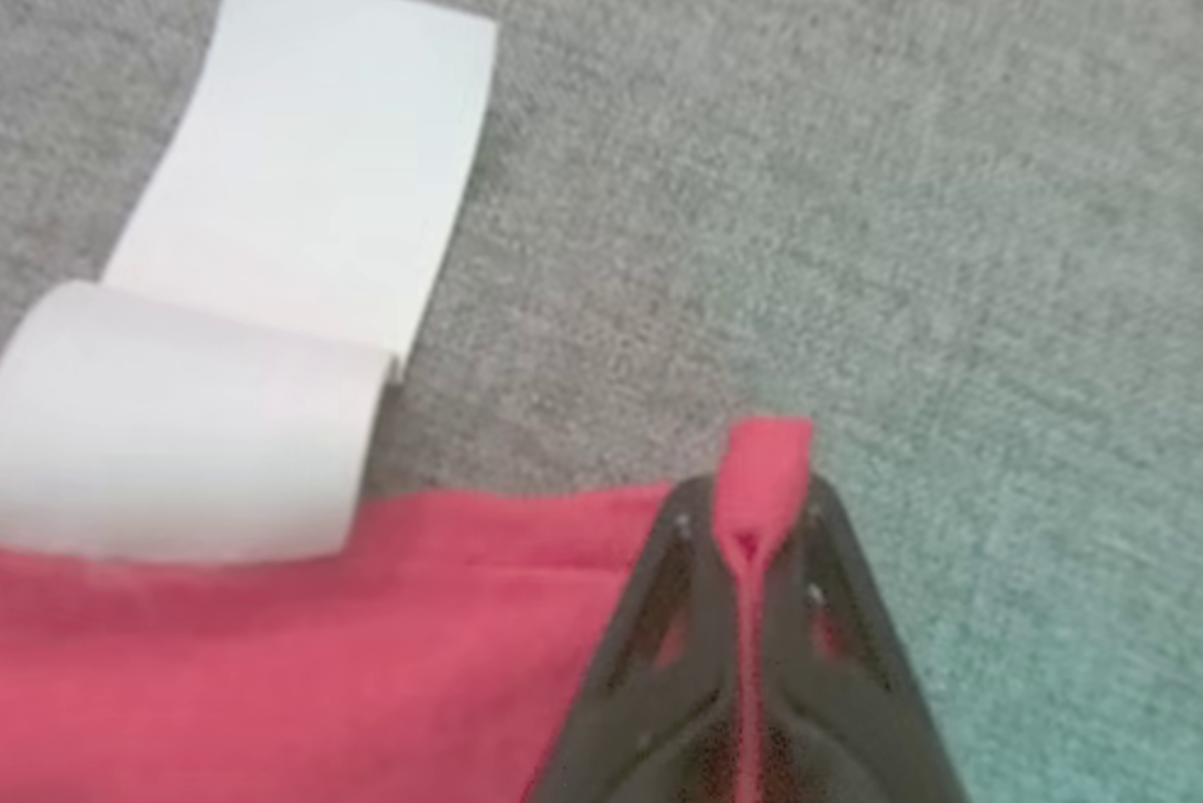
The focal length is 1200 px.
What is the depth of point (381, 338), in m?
0.104
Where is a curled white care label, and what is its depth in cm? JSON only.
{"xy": [181, 399], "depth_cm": 8.9}
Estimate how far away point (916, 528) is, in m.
0.110
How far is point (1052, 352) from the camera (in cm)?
11.6
